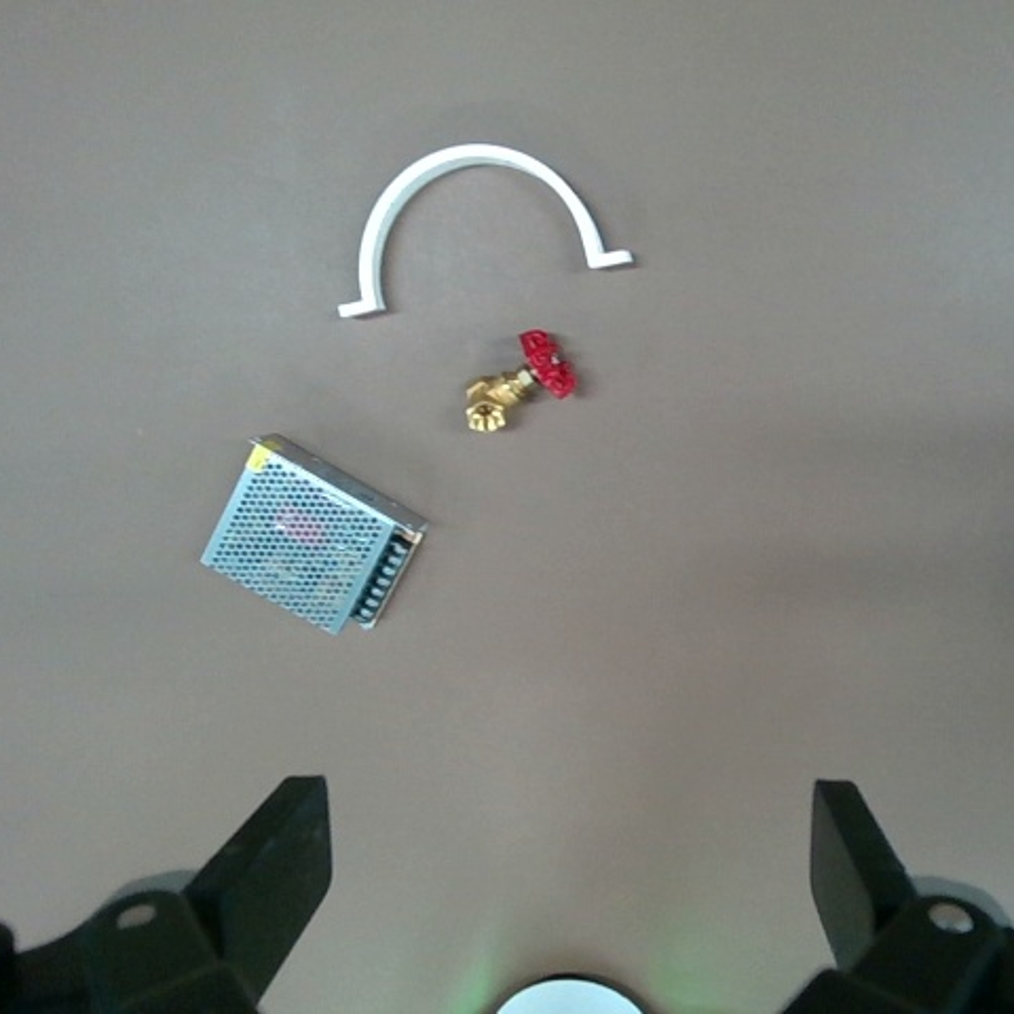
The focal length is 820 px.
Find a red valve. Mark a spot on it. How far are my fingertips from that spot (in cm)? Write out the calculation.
Where the fingertips would meet: pixel (570, 825), depth ≈ 16.4 cm
Red valve: pixel (546, 360), depth ≈ 53.9 cm
Ahead = object depth - fingertip depth = 53.9 - 16.4 = 37.5 cm
Right of the fingertips ≈ -3.9 cm
Down from the fingertips ≈ -16.5 cm
Total distance = √(ahead² + right² + down²) = √(37.5² + (-3.9)² + (-16.5)²) = 41.2 cm
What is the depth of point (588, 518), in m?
0.603
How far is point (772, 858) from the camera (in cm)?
66.1
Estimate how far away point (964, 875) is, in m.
0.659
